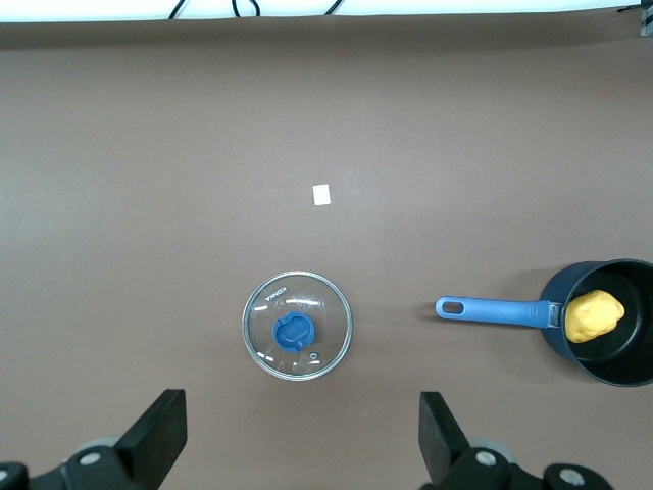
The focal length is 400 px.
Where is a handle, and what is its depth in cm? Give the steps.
Position in the image: (529, 313)
Edge pixels: (436, 309), (555, 314)
Span in pixels = sqrt((555 - 436)^2 + (314 - 309)^2) = 119 px
Real span ≈ 15.8 cm
Depth = focal length * real span / span in pixels = 400 * 15.8 / 119 = 53.1 cm
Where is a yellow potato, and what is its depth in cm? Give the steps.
Position in the image: (595, 311)
Edge pixels: (565, 326), (619, 304)
Span in pixels = sqrt((619 - 565)^2 + (326 - 304)^2) = 58 px
Real span ≈ 7.9 cm
Depth = focal length * real span / span in pixels = 400 * 7.9 / 58 = 54.5 cm
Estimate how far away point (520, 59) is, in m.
0.606
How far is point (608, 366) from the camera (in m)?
0.560
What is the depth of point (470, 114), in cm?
60.9
